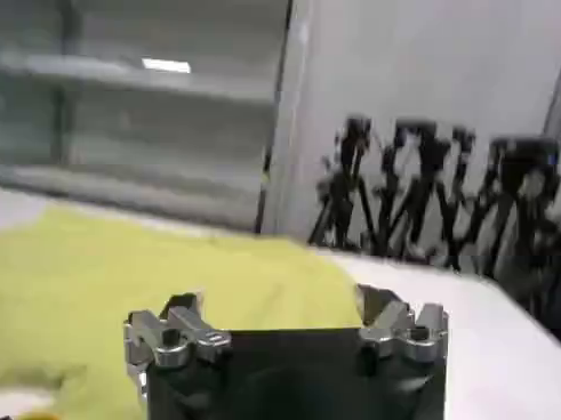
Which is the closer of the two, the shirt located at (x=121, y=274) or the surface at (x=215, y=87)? The shirt located at (x=121, y=274)
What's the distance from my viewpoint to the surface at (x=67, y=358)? About 25.8 centimeters
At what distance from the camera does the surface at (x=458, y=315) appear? About 40.5 centimeters
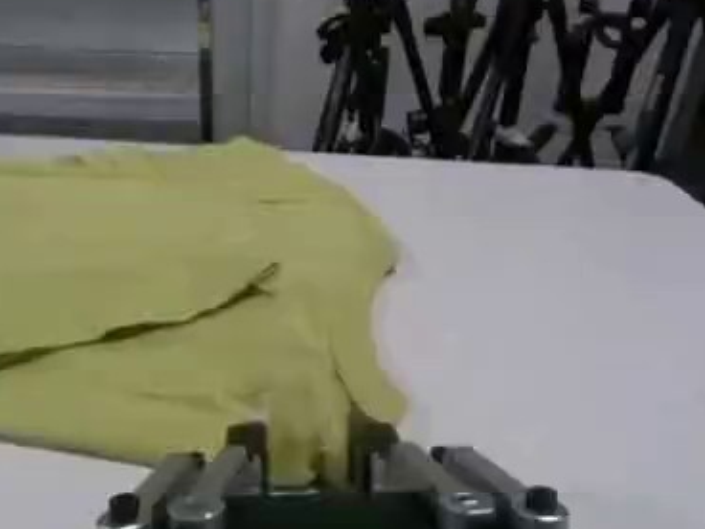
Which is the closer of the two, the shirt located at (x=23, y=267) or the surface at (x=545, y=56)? The shirt located at (x=23, y=267)
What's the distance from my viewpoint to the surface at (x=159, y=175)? About 47.9 centimeters
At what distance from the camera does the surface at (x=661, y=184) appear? About 54.9 centimeters
